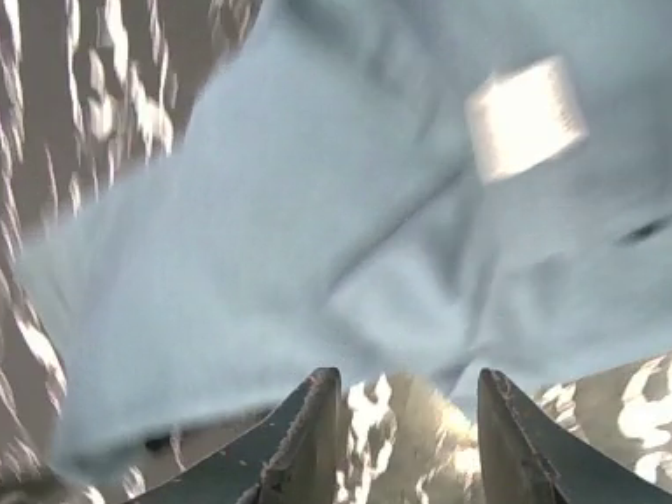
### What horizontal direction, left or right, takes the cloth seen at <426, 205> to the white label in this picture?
right

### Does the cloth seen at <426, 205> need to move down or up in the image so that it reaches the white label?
up

